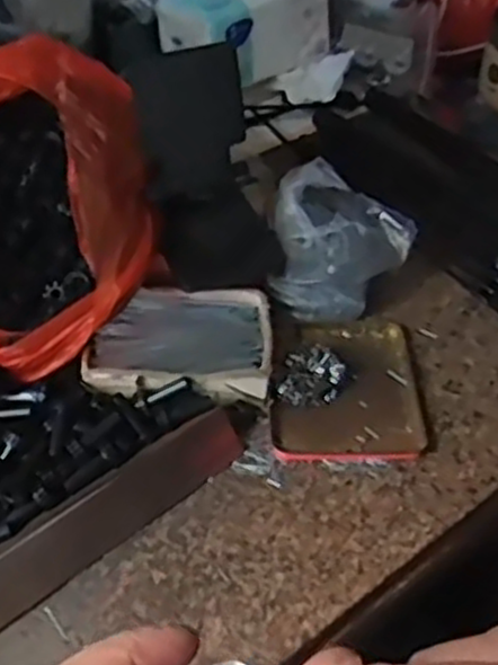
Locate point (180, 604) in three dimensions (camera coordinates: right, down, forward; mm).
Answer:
(-40, 156, 489)

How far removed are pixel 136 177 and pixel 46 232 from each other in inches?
3.00

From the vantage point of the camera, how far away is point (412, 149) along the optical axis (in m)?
0.775

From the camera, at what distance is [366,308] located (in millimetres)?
661

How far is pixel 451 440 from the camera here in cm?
57.7

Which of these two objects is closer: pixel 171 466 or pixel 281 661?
pixel 281 661

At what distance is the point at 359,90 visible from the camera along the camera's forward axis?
0.844 metres

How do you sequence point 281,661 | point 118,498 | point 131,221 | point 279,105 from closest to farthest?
point 281,661 → point 118,498 → point 131,221 → point 279,105

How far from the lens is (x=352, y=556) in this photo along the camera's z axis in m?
0.515

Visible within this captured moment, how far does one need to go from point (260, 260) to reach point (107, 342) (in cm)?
12.8

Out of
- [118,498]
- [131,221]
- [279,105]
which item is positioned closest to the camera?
[118,498]

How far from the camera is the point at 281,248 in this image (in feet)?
2.124

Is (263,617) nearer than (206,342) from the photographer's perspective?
Yes

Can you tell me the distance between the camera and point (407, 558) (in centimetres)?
51.7

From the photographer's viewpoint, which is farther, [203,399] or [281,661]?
[203,399]

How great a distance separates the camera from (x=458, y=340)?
2.107 feet

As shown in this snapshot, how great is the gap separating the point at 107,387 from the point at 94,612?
146mm

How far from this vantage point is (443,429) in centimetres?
58.4

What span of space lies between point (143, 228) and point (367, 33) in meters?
0.389

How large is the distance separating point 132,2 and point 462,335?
0.439 meters

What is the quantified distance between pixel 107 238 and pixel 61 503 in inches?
7.00

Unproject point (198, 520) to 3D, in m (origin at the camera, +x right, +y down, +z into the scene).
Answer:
(-0.032, 0.116, 0.530)

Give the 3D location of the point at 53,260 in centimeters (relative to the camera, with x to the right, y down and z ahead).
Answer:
(-14.0, -5.1, 60.0)
